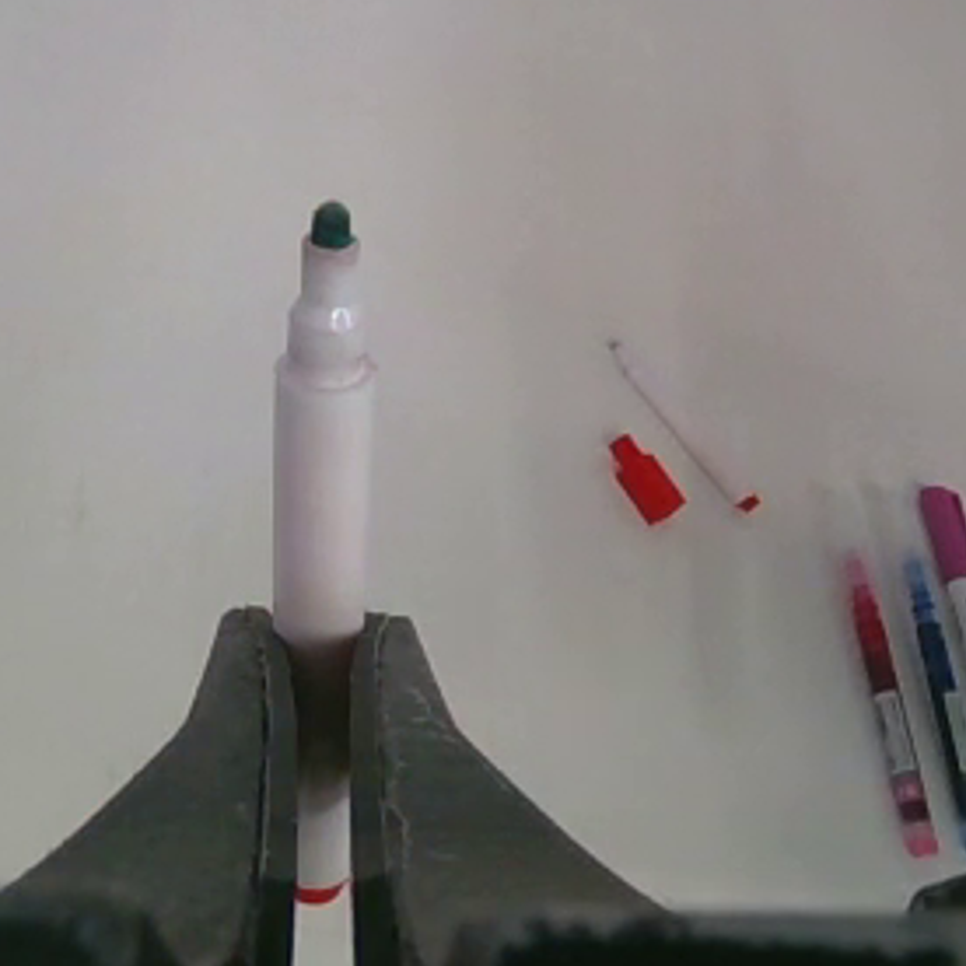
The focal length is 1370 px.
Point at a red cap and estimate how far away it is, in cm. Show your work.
Position in the image: (645, 477)
Endpoints: (614, 439), (669, 515)
Apparent size = √((669 - 614)² + (515 - 439)²) = 94 px
Actual size ≈ 3.5 cm
Distance = focal length · actual size / apparent size = 1370 · 3.5 / 94 = 51.0 cm
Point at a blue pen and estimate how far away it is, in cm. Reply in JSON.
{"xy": [953, 740], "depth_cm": 49.5}
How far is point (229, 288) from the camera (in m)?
0.50
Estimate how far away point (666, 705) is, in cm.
47.3
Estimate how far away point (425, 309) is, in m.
0.52
